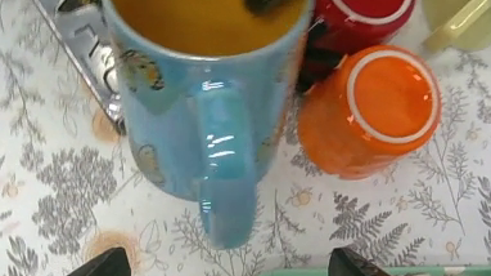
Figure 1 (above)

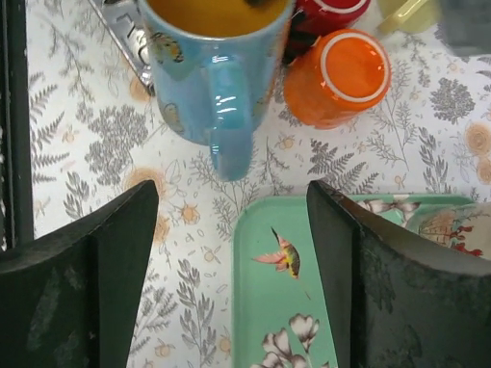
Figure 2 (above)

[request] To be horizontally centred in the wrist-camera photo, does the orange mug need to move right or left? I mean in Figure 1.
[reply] left
